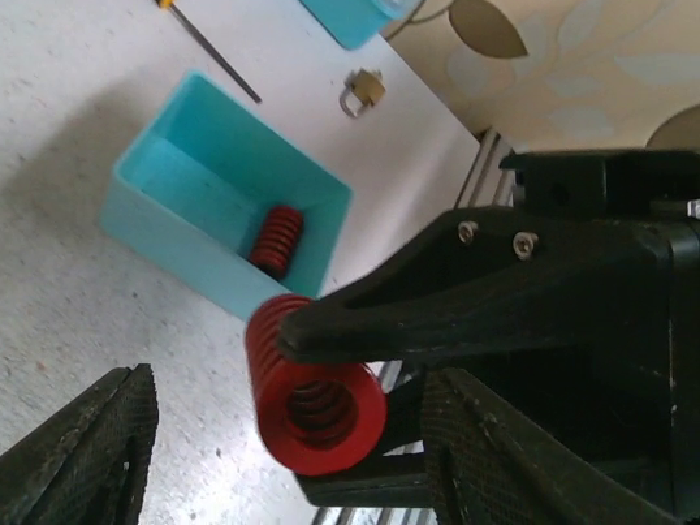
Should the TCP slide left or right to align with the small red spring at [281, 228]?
Left
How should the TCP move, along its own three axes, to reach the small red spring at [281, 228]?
Left: 1.1 cm, then down: 9.5 cm, then forward: 26.1 cm
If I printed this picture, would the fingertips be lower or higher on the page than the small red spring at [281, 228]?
Lower
